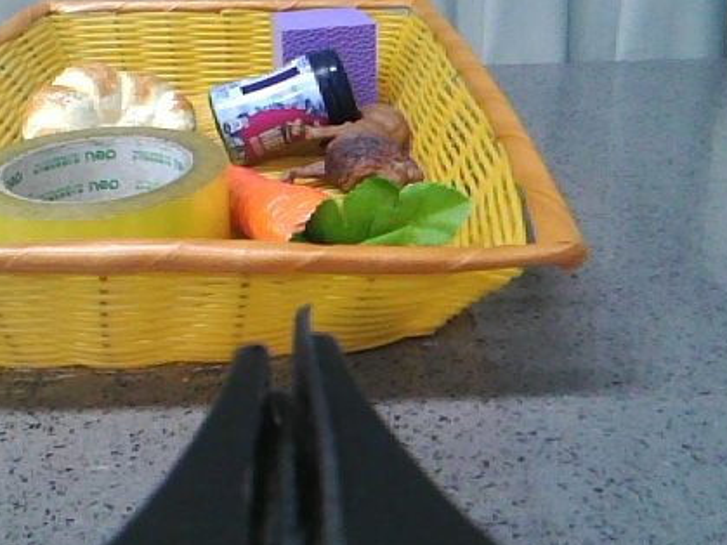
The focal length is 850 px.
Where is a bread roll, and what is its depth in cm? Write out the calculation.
Location: (104, 99)
Edge pixels: (30, 101), (182, 93)
Apparent size = √((182 − 30)² + (101 − 93)²) = 152 px
Real size ≈ 8.8 cm
Distance from the camera = focal length × real size / apparent size = 850 × 8.8 / 152 = 49.2 cm
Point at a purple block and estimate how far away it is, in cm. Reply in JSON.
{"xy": [325, 45], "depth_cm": 52.3}
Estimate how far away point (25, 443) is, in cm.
28.0
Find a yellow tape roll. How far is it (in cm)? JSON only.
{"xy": [96, 186], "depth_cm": 40.0}
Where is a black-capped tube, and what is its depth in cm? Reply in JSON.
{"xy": [281, 115], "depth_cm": 47.4}
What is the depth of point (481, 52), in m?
0.758
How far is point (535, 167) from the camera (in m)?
0.317
